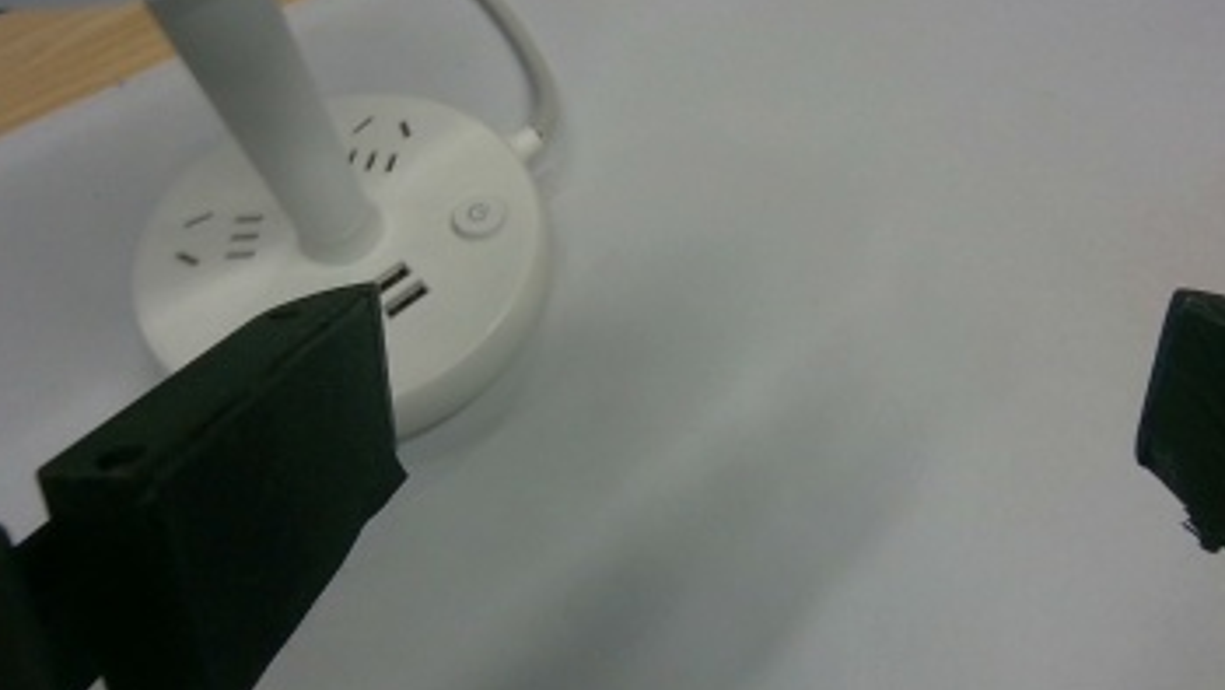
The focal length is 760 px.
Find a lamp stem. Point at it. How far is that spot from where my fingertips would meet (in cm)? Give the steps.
Where the fingertips would meet: pixel (758, 334), depth ≈ 11.4 cm
Lamp stem: pixel (222, 19), depth ≈ 14.9 cm
Ahead = object depth − fingertip depth = 14.9 − 11.4 = 3.5 cm
Right of the fingertips ≈ -10.3 cm
Down from the fingertips ≈ -6.0 cm
Total distance = √(ahead² + right² + down²) = √(3.5² + (-10.3)² + (-6.0)²) = 12.4 cm
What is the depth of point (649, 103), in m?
0.298
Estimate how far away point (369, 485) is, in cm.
8.3
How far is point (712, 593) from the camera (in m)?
0.206
